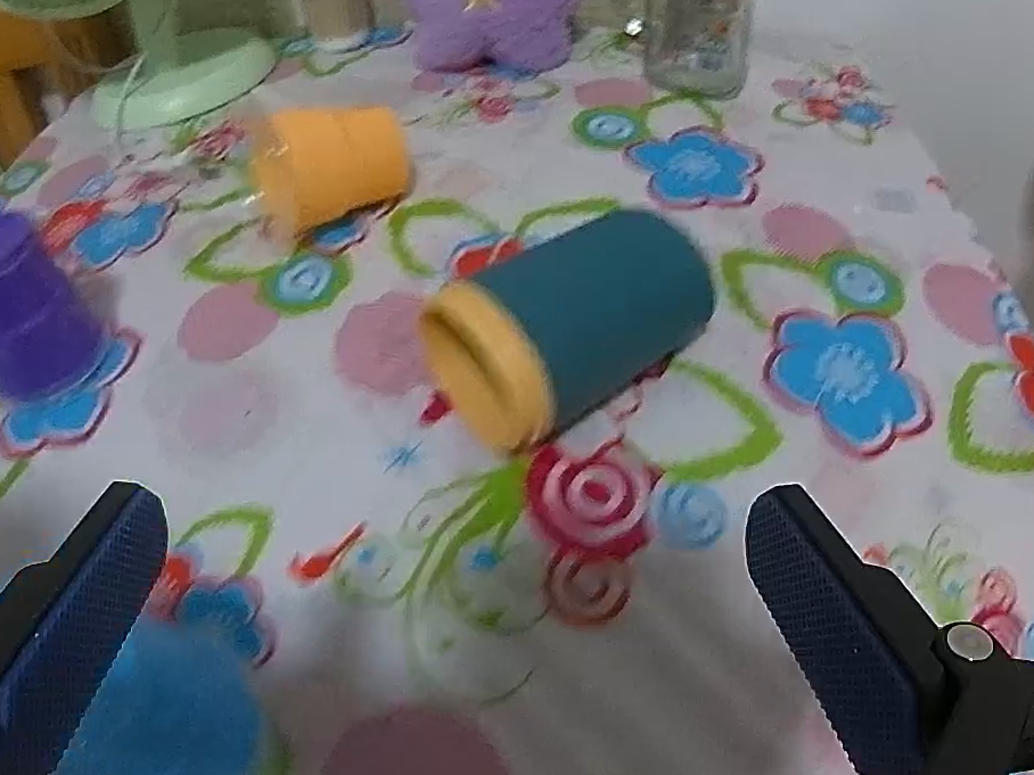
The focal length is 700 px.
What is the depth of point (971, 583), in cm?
18.7
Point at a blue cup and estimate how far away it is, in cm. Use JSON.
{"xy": [171, 731], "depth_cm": 18.3}
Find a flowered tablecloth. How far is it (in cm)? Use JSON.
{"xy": [461, 606], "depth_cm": 21.6}
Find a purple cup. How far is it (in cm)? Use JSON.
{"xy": [27, 308], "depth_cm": 27.4}
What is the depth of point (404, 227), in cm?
37.8
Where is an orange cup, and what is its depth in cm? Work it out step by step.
Position in the image: (329, 172)
Edges: (312, 107), (346, 217)
Apparent size = sqrt((346 - 312)^2 + (217 - 107)^2) = 115 px
Real size: about 6.1 cm
Distance = focal length * real size / apparent size = 700 * 6.1 / 115 = 37.1 cm
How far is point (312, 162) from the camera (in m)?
0.341
